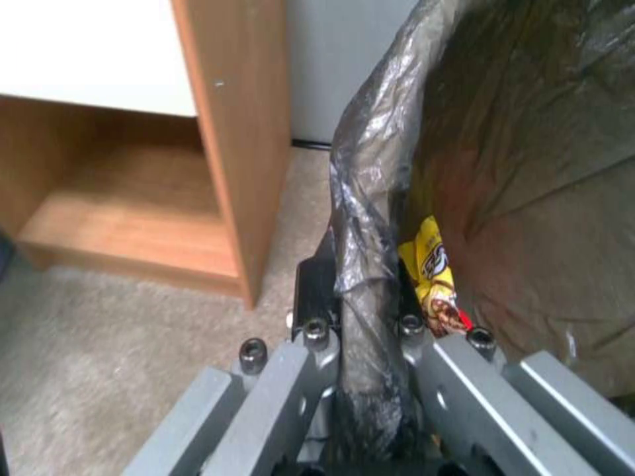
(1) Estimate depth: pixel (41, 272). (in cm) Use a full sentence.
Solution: The camera is separated from pixel (41, 272) by 58.9 cm.
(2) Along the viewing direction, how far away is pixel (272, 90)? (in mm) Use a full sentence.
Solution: Pixel (272, 90) has a depth from the camera of 541 mm.
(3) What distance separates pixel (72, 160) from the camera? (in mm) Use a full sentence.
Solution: Seen from the camera, pixel (72, 160) lies at a depth of 621 mm.
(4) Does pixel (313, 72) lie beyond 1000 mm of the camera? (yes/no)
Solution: no
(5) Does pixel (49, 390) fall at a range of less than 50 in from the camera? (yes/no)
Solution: yes
